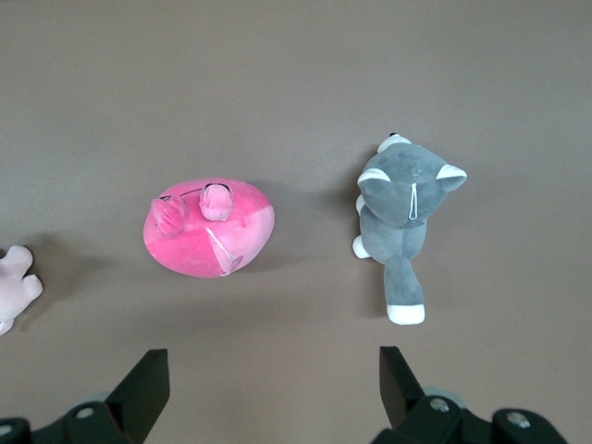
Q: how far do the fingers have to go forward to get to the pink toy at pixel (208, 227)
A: 30.0 centimetres.
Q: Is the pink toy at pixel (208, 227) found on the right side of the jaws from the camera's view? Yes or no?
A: No.
